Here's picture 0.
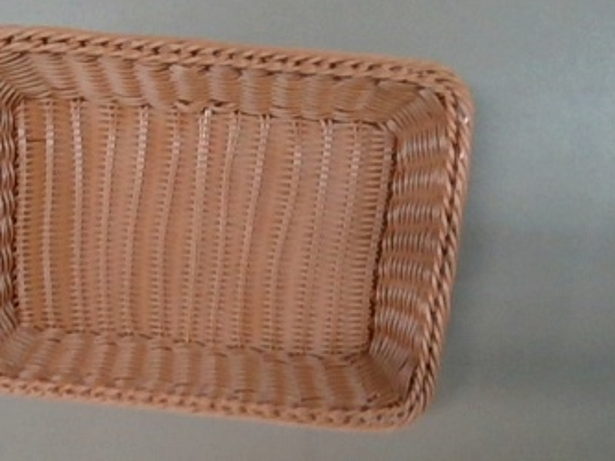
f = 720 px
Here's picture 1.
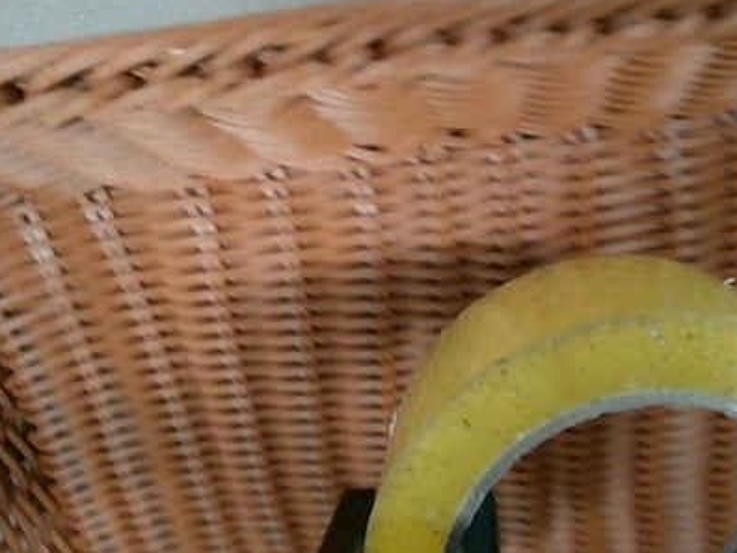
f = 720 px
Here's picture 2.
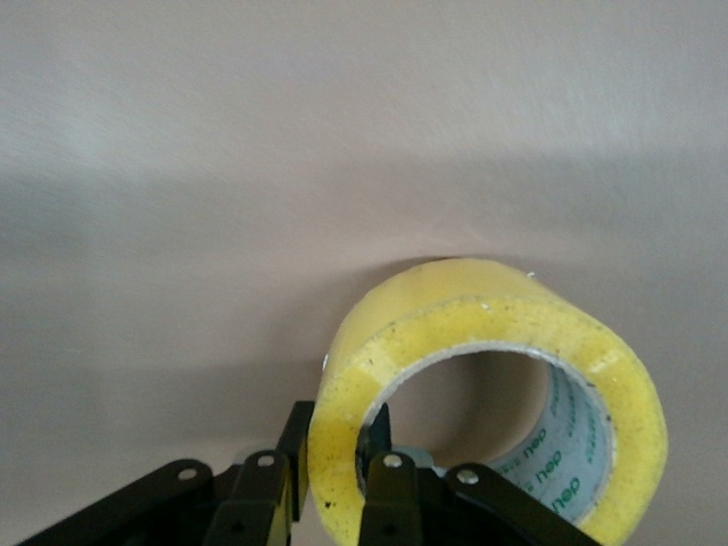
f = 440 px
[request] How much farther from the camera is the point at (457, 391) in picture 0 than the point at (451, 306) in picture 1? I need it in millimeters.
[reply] 342
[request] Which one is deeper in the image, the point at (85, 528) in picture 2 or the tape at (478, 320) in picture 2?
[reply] tape at (478, 320) in picture 2
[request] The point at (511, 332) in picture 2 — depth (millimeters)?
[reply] 117
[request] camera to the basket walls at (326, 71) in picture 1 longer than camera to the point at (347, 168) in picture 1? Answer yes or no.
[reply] No.
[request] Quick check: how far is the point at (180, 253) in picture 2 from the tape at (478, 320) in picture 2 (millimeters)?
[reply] 115
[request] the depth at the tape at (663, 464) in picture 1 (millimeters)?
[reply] 223
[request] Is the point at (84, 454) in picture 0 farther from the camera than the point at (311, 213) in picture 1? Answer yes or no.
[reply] Yes.
